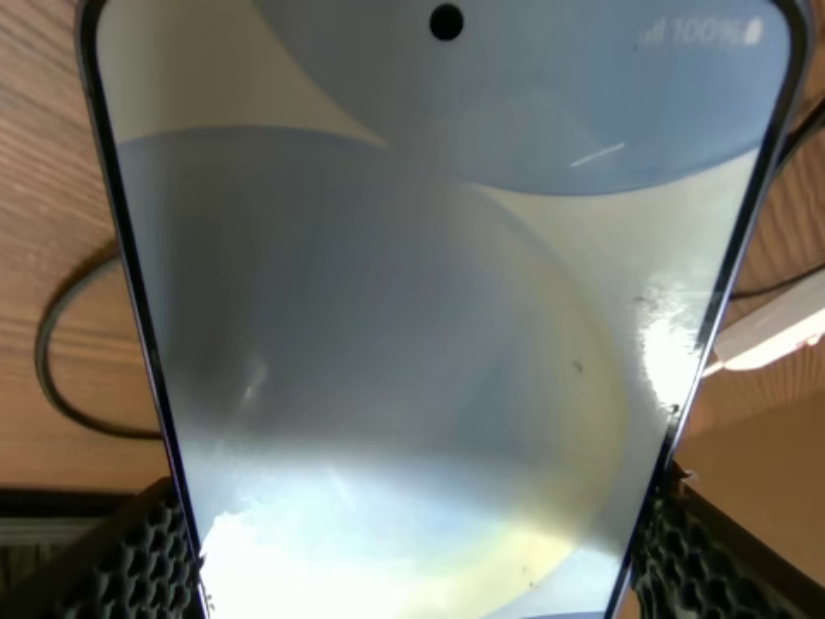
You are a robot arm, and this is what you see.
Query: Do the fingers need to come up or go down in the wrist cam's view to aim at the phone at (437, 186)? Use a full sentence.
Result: To face the phone head-on, the arm should shift in its camera frame up.
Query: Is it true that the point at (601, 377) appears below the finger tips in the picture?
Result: No.
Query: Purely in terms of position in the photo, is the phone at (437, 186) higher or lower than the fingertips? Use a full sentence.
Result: The phone at (437, 186) is higher in the photo.
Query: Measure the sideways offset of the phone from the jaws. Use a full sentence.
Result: The left/right displacement of the phone relative to the tool tip is 6 mm to the right.
